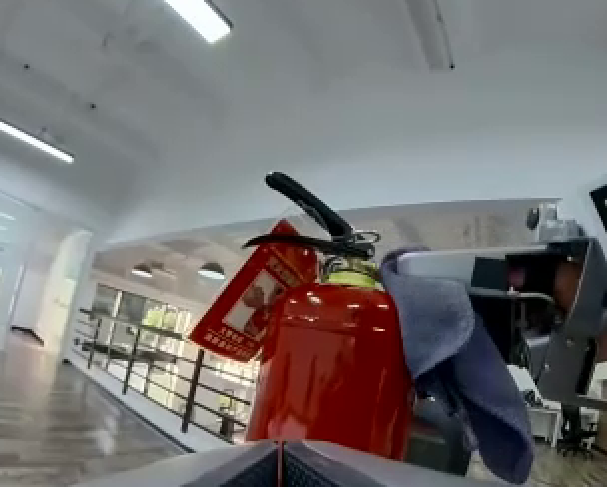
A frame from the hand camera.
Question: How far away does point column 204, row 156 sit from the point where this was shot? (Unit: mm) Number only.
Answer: 3695

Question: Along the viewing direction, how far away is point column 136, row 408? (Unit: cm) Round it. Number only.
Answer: 266

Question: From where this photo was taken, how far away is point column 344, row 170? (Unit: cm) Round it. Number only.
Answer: 250

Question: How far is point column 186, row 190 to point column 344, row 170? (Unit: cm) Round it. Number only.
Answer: 214

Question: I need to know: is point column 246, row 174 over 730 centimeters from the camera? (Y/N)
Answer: N.

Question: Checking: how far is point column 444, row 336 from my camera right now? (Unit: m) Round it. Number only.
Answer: 0.17

